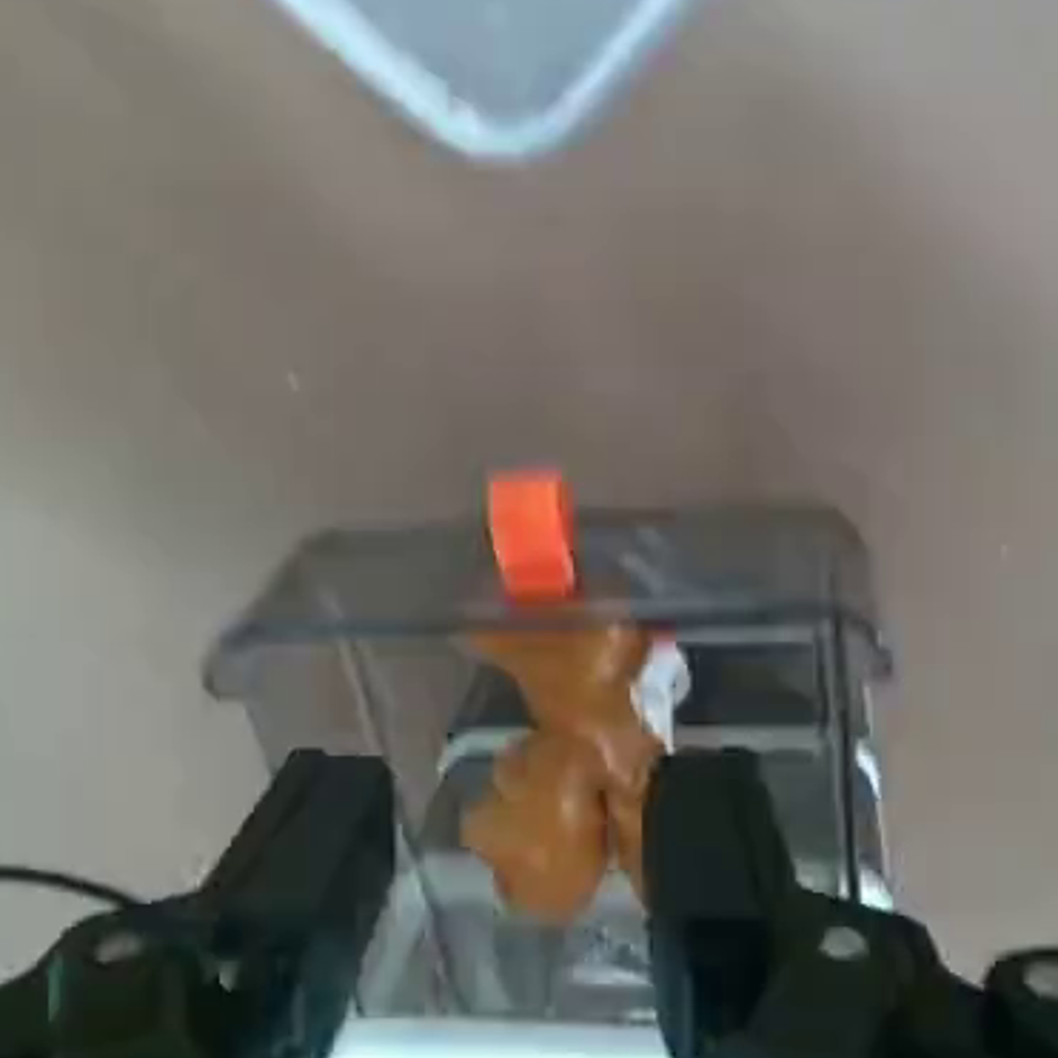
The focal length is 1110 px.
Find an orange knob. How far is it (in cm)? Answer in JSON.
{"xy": [529, 537], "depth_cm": 21.0}
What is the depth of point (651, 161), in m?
0.300
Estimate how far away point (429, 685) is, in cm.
39.5
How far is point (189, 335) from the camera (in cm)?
34.6
